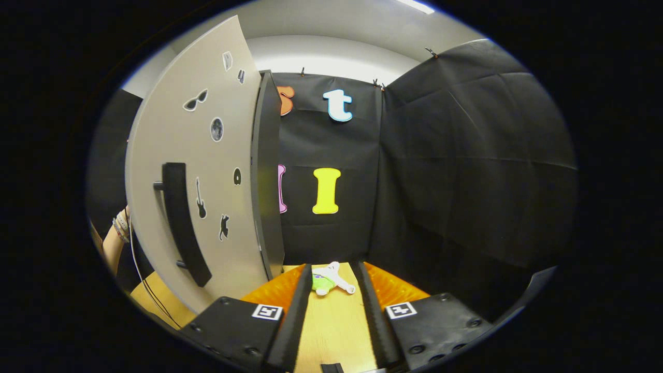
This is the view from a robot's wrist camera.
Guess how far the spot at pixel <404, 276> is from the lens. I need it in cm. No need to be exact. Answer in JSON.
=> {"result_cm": 79}
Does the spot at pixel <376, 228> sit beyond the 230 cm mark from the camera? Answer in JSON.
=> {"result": false}
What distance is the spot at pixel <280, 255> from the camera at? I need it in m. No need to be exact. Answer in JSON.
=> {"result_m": 0.67}
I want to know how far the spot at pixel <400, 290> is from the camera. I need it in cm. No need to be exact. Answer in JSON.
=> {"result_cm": 8}
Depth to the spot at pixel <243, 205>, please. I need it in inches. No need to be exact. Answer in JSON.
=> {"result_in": 14}
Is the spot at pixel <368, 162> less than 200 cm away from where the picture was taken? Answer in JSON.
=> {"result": true}
